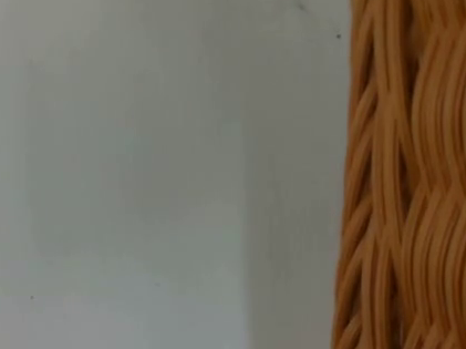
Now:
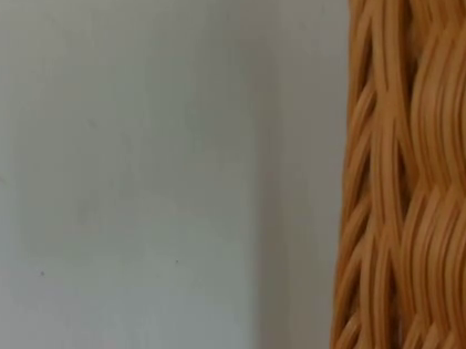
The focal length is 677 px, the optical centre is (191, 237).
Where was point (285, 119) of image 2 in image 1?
[256, 149]
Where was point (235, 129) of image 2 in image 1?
[210, 159]
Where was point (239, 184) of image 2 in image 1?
[216, 210]
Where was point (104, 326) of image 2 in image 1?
[91, 345]
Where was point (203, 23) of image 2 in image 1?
[176, 65]
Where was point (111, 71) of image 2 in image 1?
[92, 110]
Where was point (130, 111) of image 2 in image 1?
[111, 146]
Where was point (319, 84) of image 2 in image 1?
[288, 117]
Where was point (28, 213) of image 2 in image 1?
[18, 241]
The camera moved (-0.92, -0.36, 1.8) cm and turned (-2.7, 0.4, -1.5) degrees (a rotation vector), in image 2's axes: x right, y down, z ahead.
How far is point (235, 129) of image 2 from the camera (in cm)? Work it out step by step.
In image 1: (210, 159)
Lens distortion: small
Corrected for the turn = (210, 159) rotated by (2.7, -0.4, 1.5) degrees = (208, 127)
Shift in x = 208 - 235 = -27 px
Pixels from centre = 208 - 191 = 17 px
Depth = (focal length * move right - pixels from centre * move ahead) / shift = (677 * (-0.92) - 17 * 1.8) / (-27) = (-622.84 - 30.6) / (-27) = -653.44 / (-27) = 24.2 cm
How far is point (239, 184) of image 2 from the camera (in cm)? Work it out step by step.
In image 1: (216, 210)
Lens distortion: small
Corrected for the turn = (216, 210) rotated by (2.7, -0.4, 1.5) degrees = (212, 179)
Shift in x = 212 - 239 = -27 px
Pixels from centre = 212 - 191 = 21 px
Depth = (focal length * move right - pixels from centre * move ahead) / shift = (677 * (-0.92) - 21 * 1.8) / (-27) = (-622.84 - 37.8) / (-27) = -660.64 / (-27) = 24.5 cm
